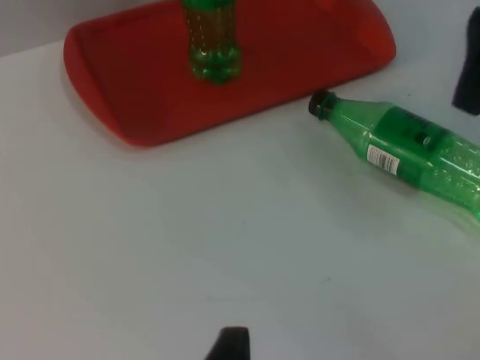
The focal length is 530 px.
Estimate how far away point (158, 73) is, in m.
0.65
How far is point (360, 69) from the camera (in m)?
0.64
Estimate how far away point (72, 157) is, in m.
0.56
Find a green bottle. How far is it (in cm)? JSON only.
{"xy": [406, 144], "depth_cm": 50.1}
